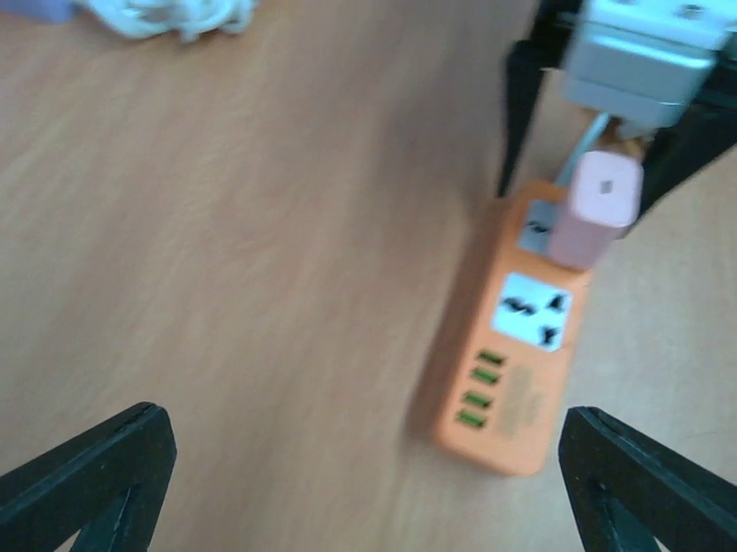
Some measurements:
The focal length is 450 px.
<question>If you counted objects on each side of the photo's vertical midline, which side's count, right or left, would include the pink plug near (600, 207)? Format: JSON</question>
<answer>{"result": "right"}</answer>
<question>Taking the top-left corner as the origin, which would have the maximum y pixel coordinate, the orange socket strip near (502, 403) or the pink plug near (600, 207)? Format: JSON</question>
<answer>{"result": "the orange socket strip"}</answer>
